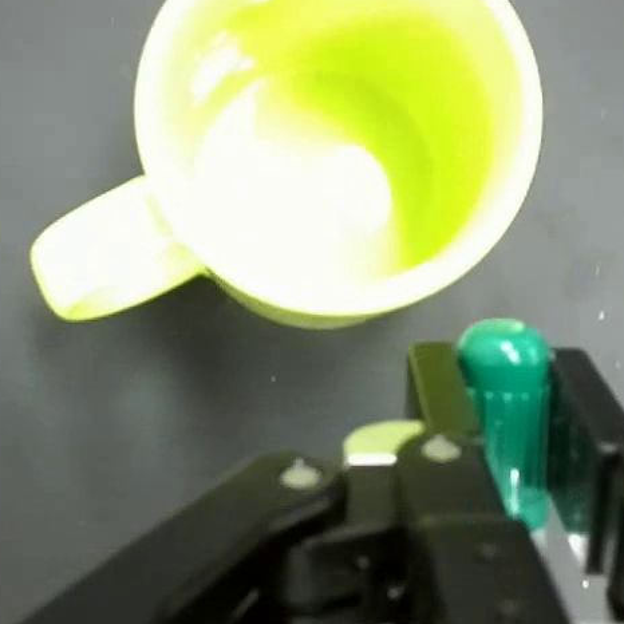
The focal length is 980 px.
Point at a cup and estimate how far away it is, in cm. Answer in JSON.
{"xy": [338, 93], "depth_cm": 29.8}
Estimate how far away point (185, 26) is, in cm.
20.9
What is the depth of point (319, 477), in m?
0.121
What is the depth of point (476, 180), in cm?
23.6
